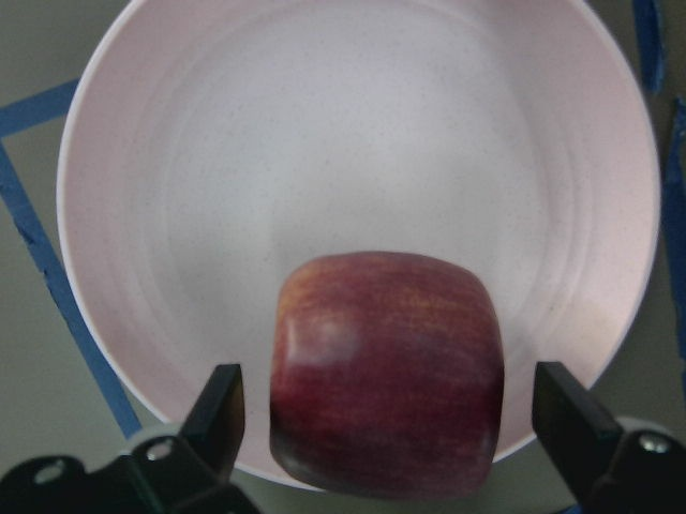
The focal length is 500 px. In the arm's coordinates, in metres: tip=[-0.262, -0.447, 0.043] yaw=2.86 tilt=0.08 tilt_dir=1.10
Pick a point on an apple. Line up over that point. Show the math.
Apple: pixel (387, 398)
Spot straight below the gripper: (387, 376)
Gap right in the image ≈ -0.001 m
Gap up in the image ≈ 0.012 m (measured parallel to the ground, though from here the point appears below the landing spot)
Image right, in the arm's axes = (cos(yaw), sin(yaw)) = (cos(2.86), sin(2.86)) = (-0.961, 0.278)
Image up, in the arm's axes = (-sin(yaw), cos(yaw)) = (-0.278, -0.961)
Move = gap right × image right + gap up × image up = -0.001 × (-0.961, 0.278) + 0.012 × (-0.278, -0.961) = (-0.002, -0.012) m
Goal = tip + move = (-0.262, -0.447) + (-0.002, -0.012) = (-0.264, -0.459) m
Length of the move = √((-0.002)² + (-0.012)²) = 0.012 m
Lined up already (within 0.02 m)? 0.012 < 0.02, so yes
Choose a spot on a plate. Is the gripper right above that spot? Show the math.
Plate: pixel (251, 138)
Spot straight below the gripper: (387, 376)
Gap right in the image ≈ -0.047 m
Gap up in the image ≈ 0.073 m
Image right, in the arm's axes = (cos(yaw), sin(yaw)) = (cos(2.86), sin(2.86)) = (-0.961, 0.278)
Image up, in the arm's axes = (-sin(yaw), cos(yaw)) = (-0.278, -0.961)
Move = gap right × image right + gap up × image up = -0.047 × (-0.961, 0.278) + 0.073 × (-0.278, -0.961) = (0.025, -0.083) m
Goal = tip + move = (-0.262, -0.447) + (0.025, -0.083) = (-0.237, -0.530) m
Length of the move = √(0.025² + (-0.083)²) = 0.087 m
Lined up (within 0.02 m)? 0.087 ≥ 0.02, so no
